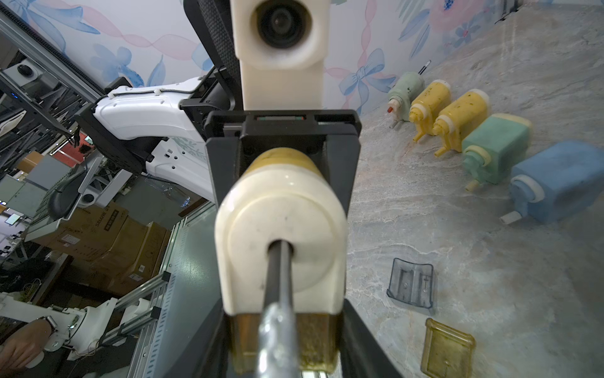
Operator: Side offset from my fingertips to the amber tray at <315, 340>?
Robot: 9 millimetres right
